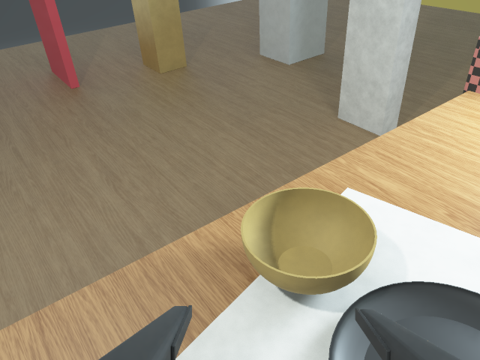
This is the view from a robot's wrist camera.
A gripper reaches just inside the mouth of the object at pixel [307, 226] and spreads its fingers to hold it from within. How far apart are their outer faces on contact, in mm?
152 mm
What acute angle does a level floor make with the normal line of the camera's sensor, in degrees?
35 deg
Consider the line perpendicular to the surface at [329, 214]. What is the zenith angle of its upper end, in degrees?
63 deg
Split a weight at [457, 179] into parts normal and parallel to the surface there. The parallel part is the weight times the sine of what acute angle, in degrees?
0 deg
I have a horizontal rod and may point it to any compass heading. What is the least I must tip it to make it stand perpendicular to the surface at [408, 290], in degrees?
57 deg
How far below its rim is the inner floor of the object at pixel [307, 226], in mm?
65 mm
